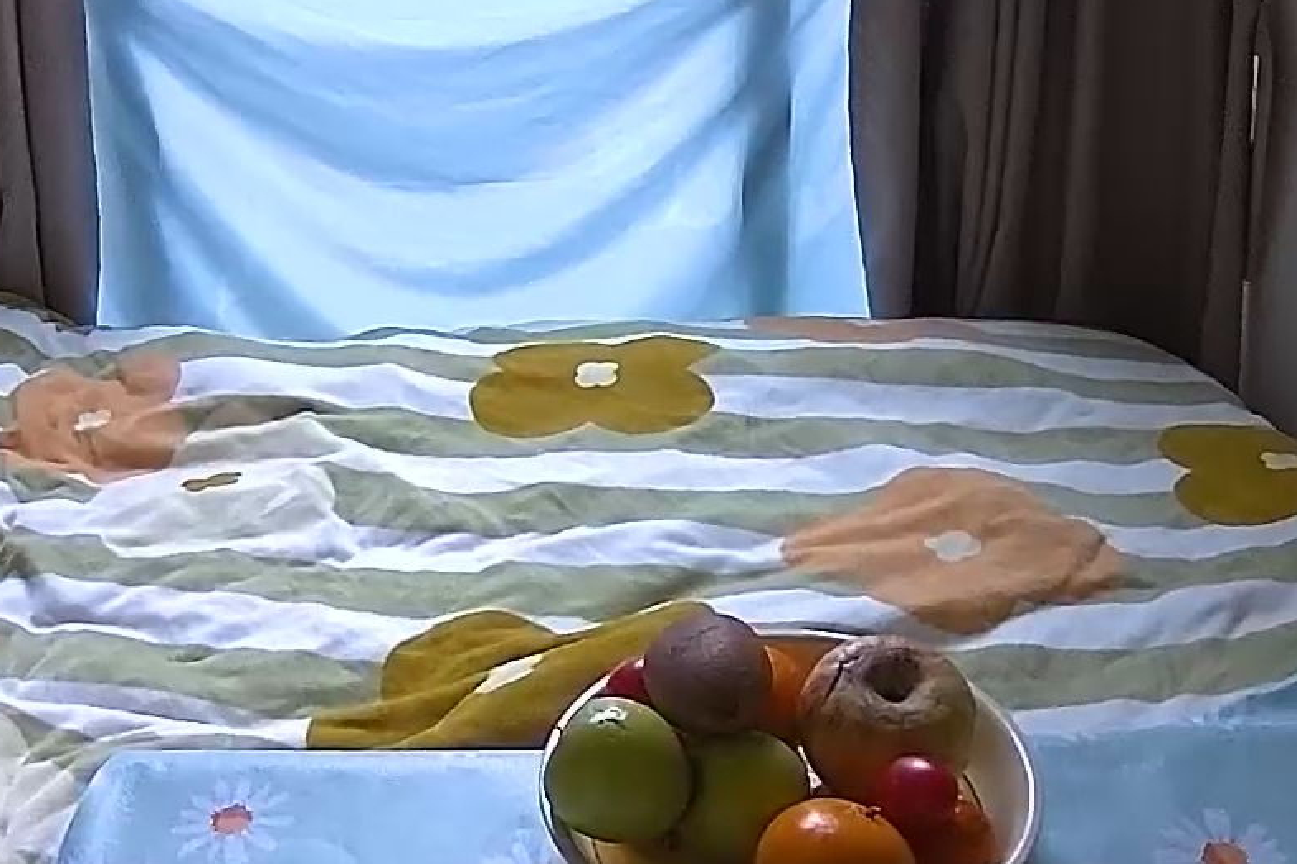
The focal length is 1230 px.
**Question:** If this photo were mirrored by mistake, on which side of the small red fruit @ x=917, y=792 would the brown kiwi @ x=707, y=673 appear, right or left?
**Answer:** right

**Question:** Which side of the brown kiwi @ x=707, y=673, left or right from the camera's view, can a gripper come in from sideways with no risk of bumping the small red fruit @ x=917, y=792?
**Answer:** left

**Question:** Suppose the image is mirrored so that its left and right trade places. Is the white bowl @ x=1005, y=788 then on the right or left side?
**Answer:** left

